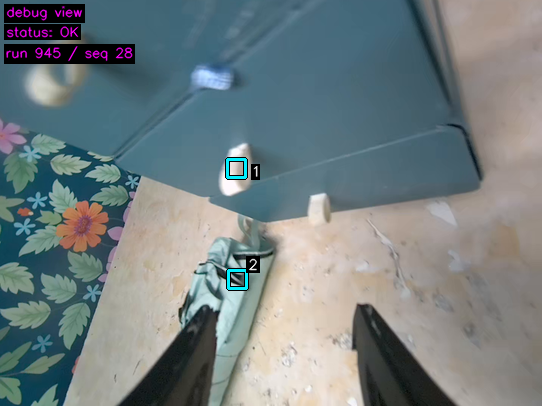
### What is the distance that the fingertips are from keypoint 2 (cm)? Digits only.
12.5

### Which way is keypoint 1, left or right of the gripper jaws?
left

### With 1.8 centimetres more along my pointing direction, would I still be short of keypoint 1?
yes

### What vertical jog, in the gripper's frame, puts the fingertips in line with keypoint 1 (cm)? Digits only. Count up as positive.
+3.7

